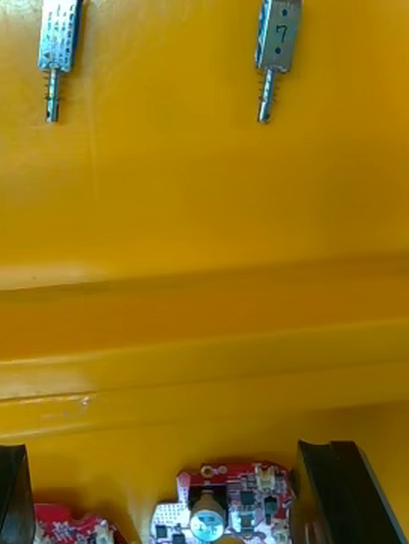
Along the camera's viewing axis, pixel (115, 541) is 28.4 cm out.
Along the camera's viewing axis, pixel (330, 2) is 23.9 cm out.
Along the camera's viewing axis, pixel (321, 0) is 23.9 cm out.
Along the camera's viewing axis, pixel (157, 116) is 24.6 cm out.
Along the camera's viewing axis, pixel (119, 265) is 26.2 cm out.
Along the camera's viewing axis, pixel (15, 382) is 20.5 cm out.
